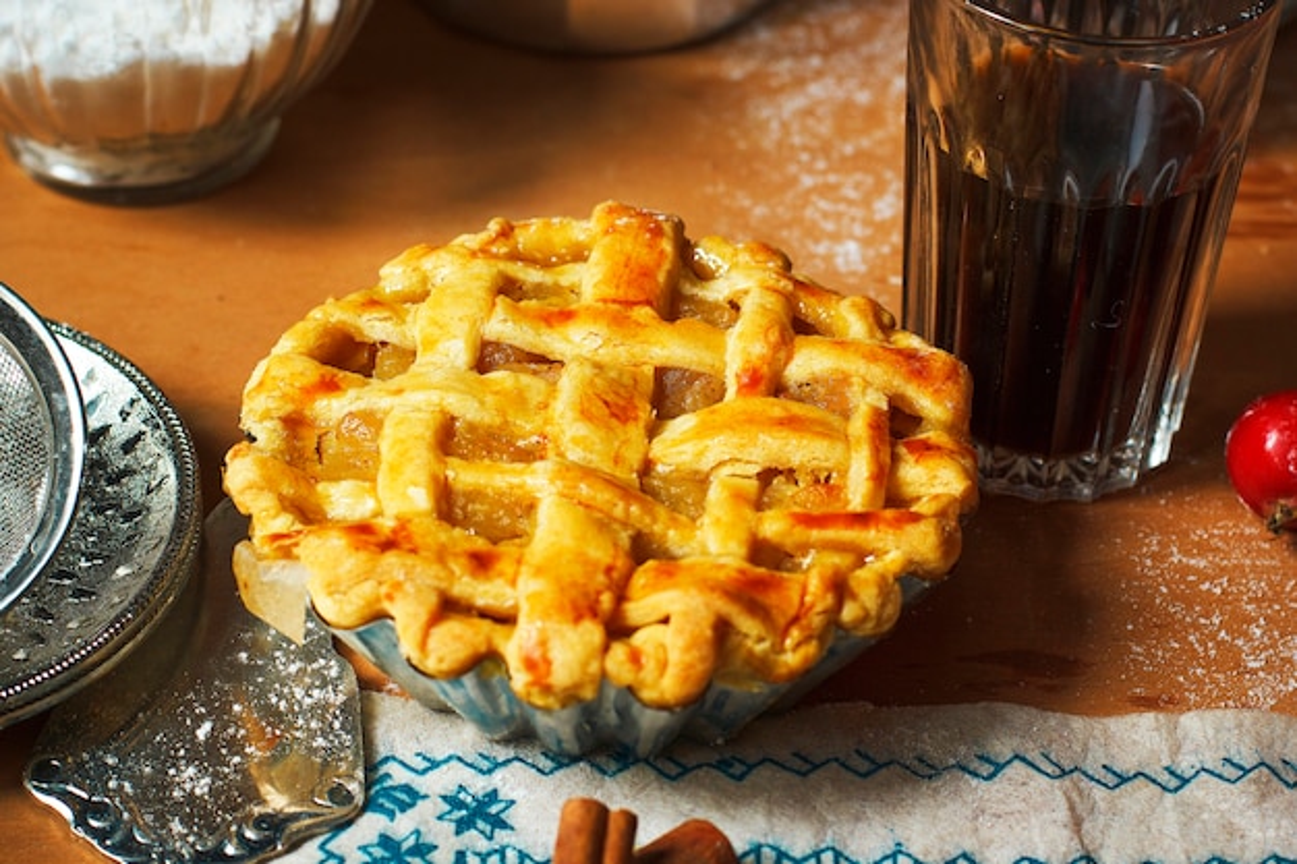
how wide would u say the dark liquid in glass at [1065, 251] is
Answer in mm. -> 61 mm
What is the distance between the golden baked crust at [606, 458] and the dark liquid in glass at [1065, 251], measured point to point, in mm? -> 114 mm
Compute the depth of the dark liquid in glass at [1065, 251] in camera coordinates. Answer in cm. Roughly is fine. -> 58 cm
